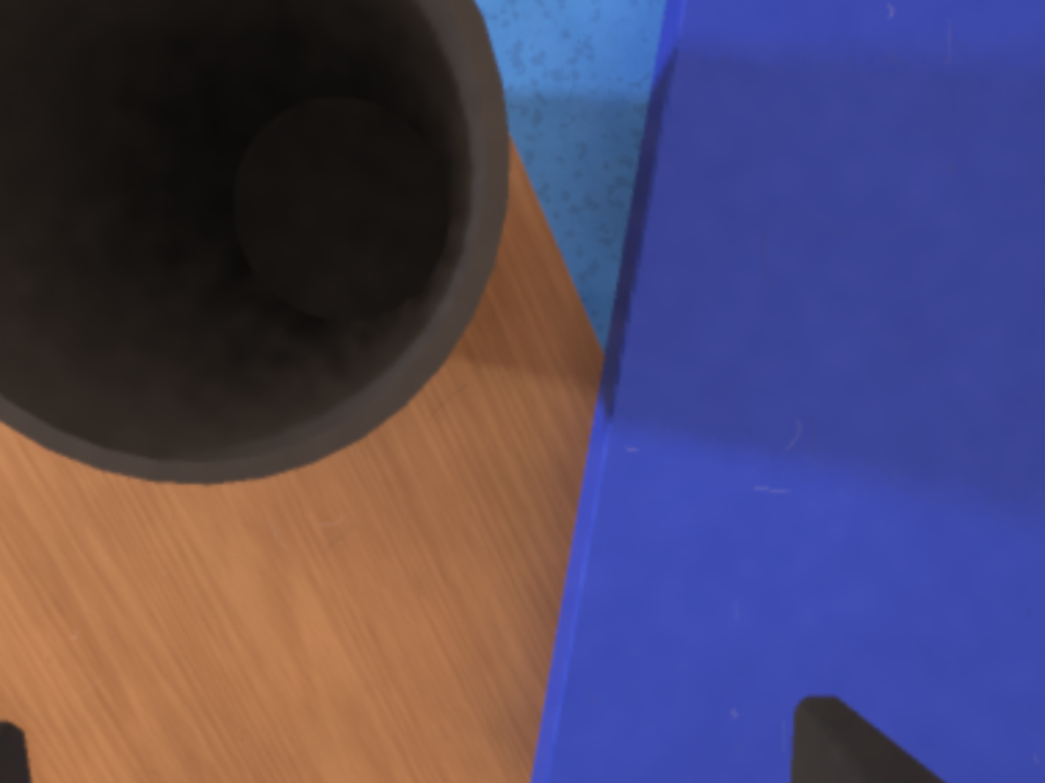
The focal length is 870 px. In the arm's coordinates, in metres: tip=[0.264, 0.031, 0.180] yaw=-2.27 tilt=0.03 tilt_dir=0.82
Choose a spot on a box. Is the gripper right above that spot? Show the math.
Box: at (1015, 433)
Going straight down, the gripper lands at: (470, 502)
Gap right in the image ≈ 0.121 m
Gap up in the image ≈ 0.021 m
Image right, in the arm's axes = (cos(yaw), sin(yaw)) = (cos(-2.27), sin(-2.27)) = (-0.644, -0.765)
Image up, in the arm's axes = (-sin(yaw), cos(yaw)) = (0.765, -0.644)
Move = gap right · image right + gap up · image up = 0.121 · (-0.644, -0.765) + 0.021 · (0.765, -0.644) = (-0.062, -0.106) m
Target = tip + move = (0.264, 0.031) + (-0.062, -0.106) = (0.202, -0.075) m
Distance to move = √((-0.062)² + (-0.106)²) = 0.123 m
Lined up (within 0.02 m)? 0.123 ≥ 0.02, so no
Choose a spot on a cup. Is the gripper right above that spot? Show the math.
Cup: at (175, 192)
Going straight down, the gripper lands at: (470, 502)
Gap right in the image ≈ -0.056 m
Gap up in the image ≈ 0.074 m
Image right, in the arm's axes = (cos(yaw), sin(yaw)) = (cos(-2.27), sin(-2.27)) = (-0.644, -0.765)
Image up, in the arm's axes = (-sin(yaw), cos(yaw)) = (0.765, -0.644)
Move = gap right · image right + gap up · image up = -0.056 · (-0.644, -0.765) + 0.074 · (0.765, -0.644) = (0.093, -0.005) m
Target = tip + move = (0.264, 0.031) + (0.093, -0.005) = (0.357, 0.026) m
Distance to move = √(0.093² + (-0.005)²) = 0.093 m
Lined up (within 0.02 m)? 0.093 ≥ 0.02, so no
